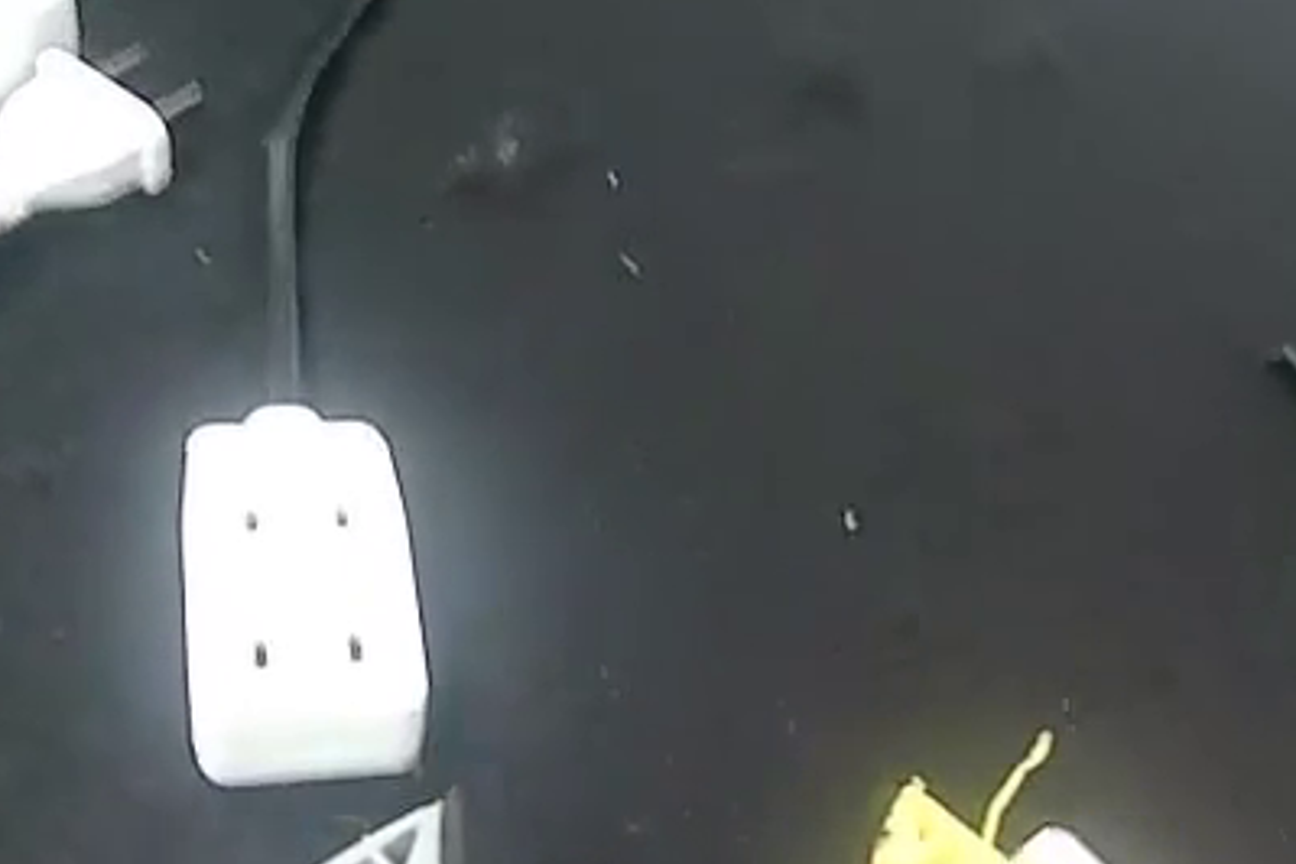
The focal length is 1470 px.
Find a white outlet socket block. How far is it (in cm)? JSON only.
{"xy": [303, 609], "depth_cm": 19.5}
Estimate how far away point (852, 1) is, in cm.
33.7
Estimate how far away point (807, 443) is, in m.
0.27
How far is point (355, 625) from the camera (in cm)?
19.6
